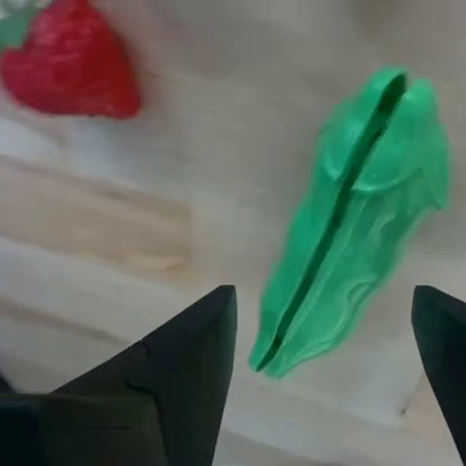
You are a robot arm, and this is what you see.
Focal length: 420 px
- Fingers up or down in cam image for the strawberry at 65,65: up
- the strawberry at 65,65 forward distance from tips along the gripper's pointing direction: 1.7 centimeters
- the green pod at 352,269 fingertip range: 1.1 centimeters
